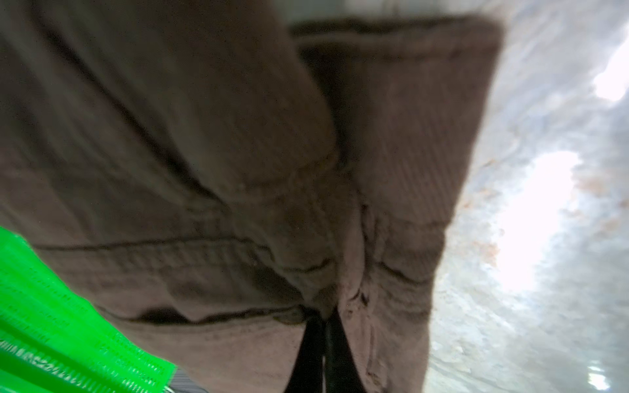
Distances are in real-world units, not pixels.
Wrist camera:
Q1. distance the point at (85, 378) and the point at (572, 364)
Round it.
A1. 0.36m

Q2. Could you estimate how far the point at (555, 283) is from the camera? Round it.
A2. 0.07m

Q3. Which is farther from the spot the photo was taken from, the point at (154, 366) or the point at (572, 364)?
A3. the point at (154, 366)

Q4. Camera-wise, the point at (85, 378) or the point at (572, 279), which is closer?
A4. the point at (572, 279)

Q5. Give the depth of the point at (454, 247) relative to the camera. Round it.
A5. 0.07m

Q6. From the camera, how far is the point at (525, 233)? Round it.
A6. 0.06m

